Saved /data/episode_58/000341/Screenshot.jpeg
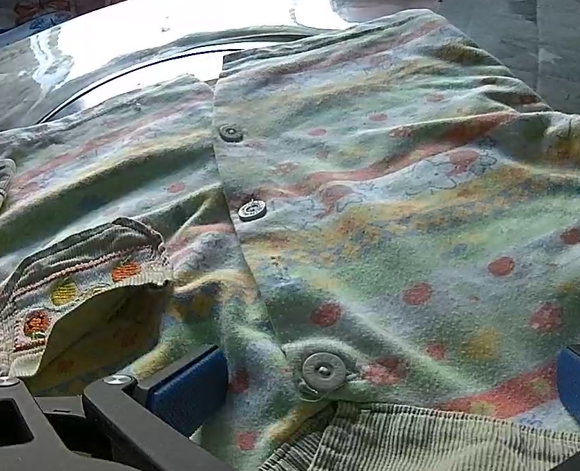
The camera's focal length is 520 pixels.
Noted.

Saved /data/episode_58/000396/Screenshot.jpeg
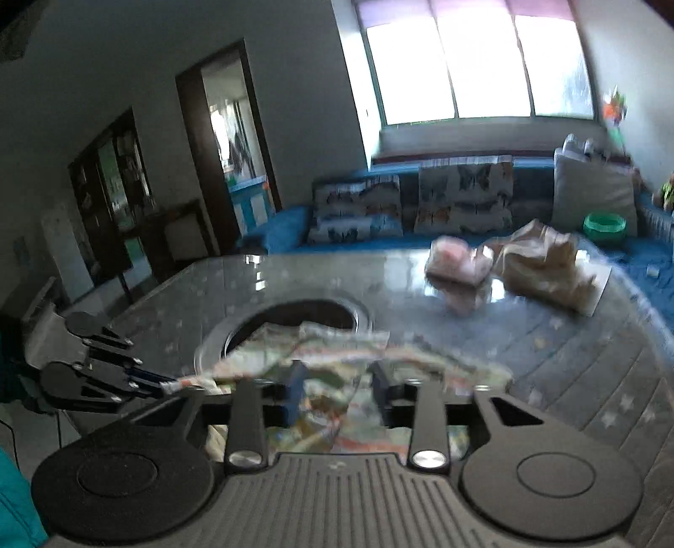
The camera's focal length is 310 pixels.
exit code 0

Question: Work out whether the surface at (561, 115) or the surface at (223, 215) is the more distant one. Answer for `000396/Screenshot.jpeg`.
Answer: The surface at (223, 215)

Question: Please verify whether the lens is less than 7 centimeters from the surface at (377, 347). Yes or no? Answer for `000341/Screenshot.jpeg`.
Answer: No

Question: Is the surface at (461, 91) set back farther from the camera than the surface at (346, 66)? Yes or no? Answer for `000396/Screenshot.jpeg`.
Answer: Yes

